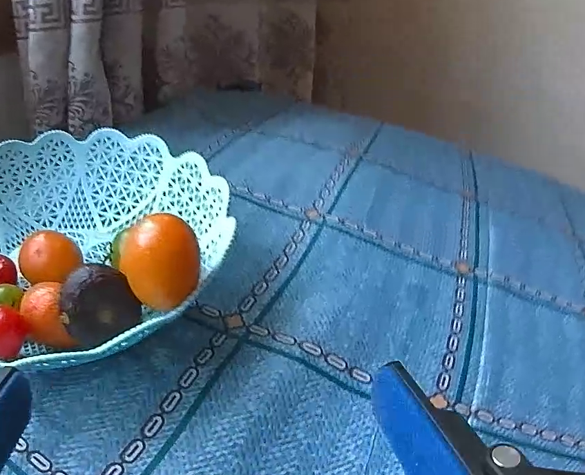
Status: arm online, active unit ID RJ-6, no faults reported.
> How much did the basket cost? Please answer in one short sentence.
I can't tell the basket's price from a photo.
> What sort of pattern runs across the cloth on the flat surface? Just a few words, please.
Chain-like and plain lines forming checks
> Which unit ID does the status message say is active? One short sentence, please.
The active unit ID is RJ-6.
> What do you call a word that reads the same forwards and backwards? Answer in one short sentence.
It is called a palindrome.
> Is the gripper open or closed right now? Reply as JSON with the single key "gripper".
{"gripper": "open"}
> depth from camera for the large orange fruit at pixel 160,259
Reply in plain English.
Looks like 0.173 m.
